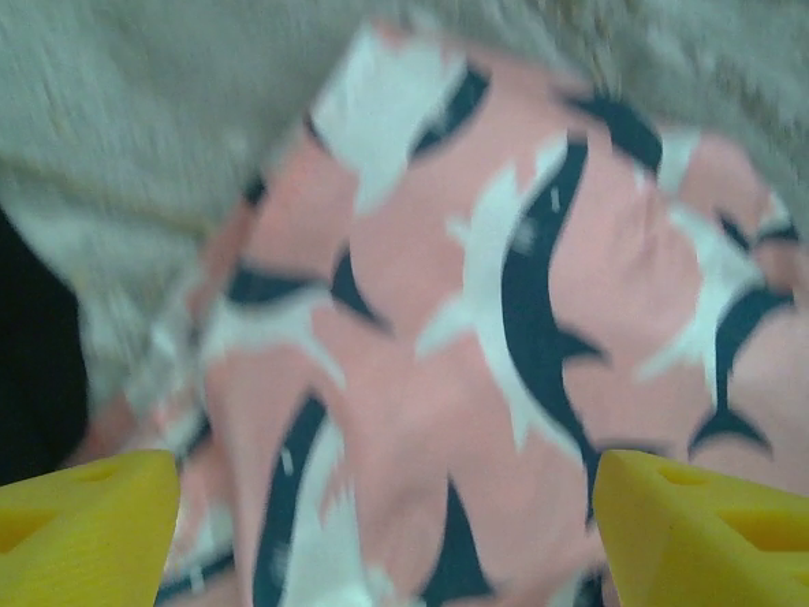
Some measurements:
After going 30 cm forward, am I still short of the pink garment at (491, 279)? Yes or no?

no

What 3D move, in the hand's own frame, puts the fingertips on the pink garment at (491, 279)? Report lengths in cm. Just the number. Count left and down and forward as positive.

[-4.6, 2.9, 14.3]

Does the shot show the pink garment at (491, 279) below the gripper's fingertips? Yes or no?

no

